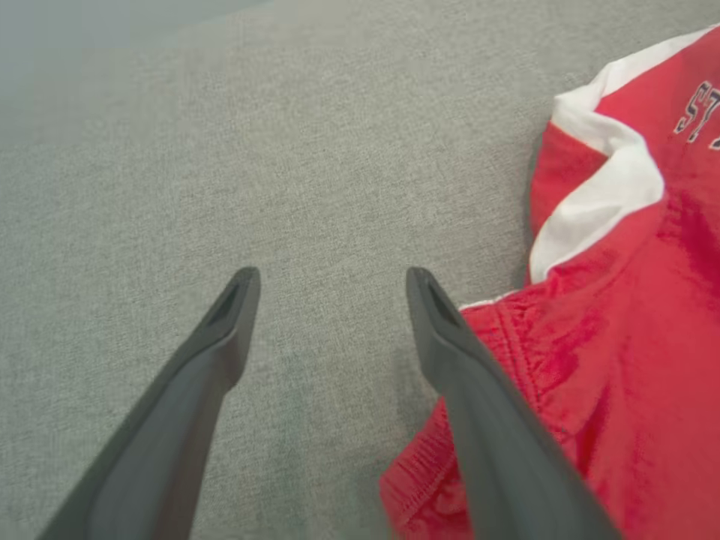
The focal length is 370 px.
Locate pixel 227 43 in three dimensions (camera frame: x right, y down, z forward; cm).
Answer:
(-10.3, -17.8, 26.9)

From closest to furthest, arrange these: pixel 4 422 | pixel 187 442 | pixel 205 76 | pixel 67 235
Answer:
pixel 187 442, pixel 4 422, pixel 67 235, pixel 205 76

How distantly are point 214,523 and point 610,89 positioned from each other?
281mm

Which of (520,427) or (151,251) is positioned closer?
(520,427)

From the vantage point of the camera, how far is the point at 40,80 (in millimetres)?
276

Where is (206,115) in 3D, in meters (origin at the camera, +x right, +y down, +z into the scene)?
(-0.102, -0.104, 0.231)

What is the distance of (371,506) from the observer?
0.494 feet

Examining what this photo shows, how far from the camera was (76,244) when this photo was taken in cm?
19.6

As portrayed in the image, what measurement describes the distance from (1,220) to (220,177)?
154mm

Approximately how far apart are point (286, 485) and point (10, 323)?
17.5cm

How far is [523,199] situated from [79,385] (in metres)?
0.242

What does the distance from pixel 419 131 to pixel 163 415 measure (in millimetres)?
198

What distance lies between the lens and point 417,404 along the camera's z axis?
0.162 m

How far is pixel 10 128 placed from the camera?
249mm

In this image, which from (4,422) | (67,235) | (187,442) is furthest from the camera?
(67,235)

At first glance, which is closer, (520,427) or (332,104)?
(520,427)

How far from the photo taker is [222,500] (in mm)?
150

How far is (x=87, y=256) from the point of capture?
19.3 centimetres

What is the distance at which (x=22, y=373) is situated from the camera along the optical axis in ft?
0.556

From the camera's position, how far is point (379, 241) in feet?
0.617

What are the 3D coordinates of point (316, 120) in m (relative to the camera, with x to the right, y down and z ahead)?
(-0.027, -0.093, 0.222)

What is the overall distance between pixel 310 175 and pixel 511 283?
118mm

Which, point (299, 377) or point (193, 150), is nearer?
point (299, 377)
